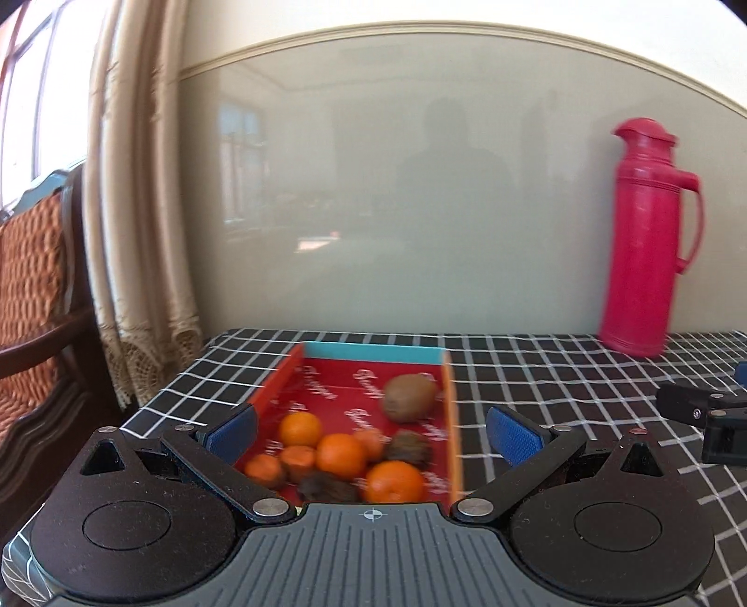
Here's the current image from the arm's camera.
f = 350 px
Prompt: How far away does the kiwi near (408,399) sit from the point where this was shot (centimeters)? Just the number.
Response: 32.0

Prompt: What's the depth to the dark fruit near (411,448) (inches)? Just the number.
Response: 10.5

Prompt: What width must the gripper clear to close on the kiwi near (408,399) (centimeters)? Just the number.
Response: 5.1

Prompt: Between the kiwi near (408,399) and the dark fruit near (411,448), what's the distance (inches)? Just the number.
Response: 2.4

